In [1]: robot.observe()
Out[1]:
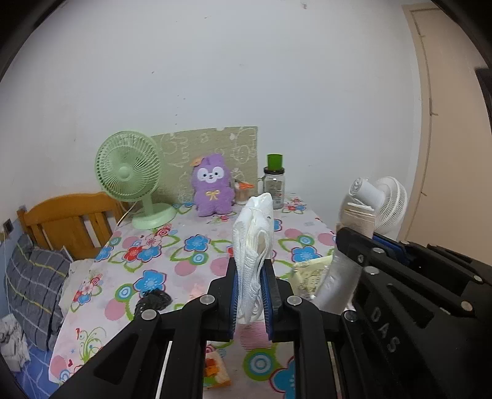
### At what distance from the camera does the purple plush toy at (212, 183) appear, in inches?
24.3

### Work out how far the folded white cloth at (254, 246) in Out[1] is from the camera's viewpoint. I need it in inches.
4.3

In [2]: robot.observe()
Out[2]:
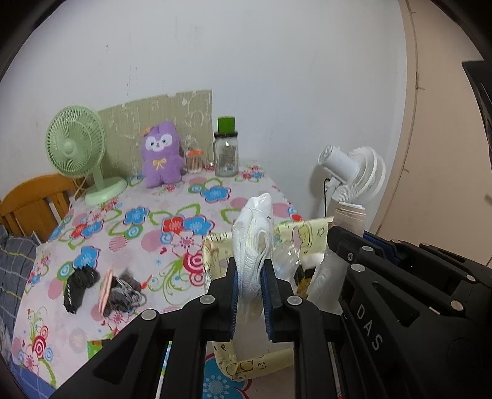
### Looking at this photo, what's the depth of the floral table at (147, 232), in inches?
14.5

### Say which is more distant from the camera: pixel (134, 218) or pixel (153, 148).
pixel (153, 148)

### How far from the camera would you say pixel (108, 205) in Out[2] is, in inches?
17.9

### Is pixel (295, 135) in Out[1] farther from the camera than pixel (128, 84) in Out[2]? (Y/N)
Y

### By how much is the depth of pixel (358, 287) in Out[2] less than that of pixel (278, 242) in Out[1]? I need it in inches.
17.0

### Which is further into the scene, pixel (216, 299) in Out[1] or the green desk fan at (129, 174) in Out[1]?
green desk fan at (129, 174) in Out[1]

